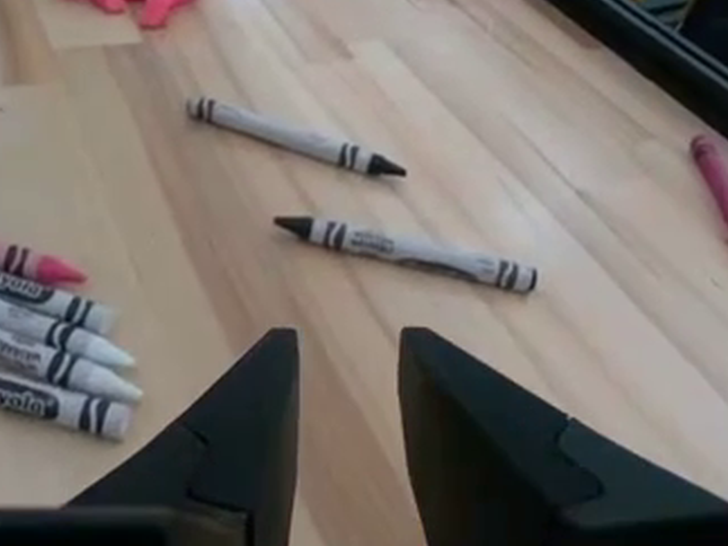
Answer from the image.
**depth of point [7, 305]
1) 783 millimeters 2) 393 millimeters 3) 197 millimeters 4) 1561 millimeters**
3)

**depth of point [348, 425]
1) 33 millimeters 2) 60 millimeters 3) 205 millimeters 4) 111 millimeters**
3)

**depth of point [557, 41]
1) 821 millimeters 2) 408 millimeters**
2)

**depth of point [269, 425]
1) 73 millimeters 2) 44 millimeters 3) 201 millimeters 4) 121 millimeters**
1)

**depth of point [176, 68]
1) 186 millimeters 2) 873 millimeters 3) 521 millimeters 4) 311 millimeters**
4)

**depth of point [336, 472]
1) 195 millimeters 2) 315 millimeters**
1)

